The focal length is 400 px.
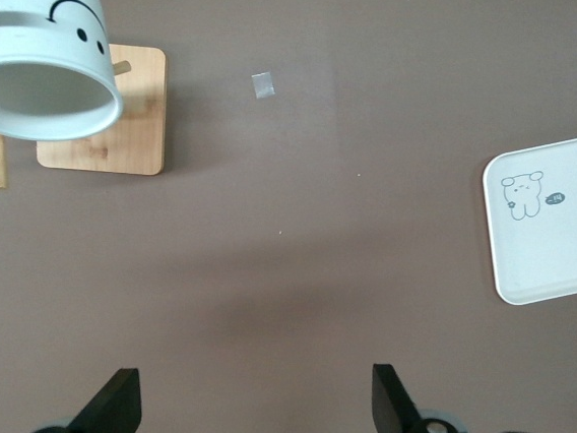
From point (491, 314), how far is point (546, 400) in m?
0.171

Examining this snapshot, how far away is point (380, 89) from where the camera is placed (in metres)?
0.532

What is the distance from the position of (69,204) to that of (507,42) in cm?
63.0

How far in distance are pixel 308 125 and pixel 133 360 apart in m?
0.416

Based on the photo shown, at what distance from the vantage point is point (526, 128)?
0.546 m

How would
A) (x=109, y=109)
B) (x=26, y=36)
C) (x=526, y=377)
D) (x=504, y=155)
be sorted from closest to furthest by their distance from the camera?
(x=26, y=36)
(x=109, y=109)
(x=504, y=155)
(x=526, y=377)

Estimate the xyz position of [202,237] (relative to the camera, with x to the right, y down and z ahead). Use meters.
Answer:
(-0.119, 0.029, 0.543)

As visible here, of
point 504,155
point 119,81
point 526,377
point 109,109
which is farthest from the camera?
point 526,377

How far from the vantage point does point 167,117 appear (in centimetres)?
52.3

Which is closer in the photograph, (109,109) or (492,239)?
(109,109)

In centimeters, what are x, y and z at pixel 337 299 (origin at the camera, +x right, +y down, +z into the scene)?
(7.0, 11.9, 56.2)

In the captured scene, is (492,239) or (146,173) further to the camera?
(492,239)

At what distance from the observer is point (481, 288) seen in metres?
0.571

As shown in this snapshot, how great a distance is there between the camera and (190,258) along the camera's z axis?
0.546 meters

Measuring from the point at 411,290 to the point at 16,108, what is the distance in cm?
50.5

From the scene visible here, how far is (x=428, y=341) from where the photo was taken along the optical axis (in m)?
0.577

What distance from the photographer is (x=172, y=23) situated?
0.510 m

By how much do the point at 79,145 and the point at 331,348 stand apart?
0.446 metres

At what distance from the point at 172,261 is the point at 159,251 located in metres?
0.022

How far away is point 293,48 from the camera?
20.48 inches

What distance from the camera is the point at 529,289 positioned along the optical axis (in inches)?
22.50

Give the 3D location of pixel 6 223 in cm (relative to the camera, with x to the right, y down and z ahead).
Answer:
(-38.6, 0.9, 52.9)

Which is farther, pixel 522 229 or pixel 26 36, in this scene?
pixel 522 229
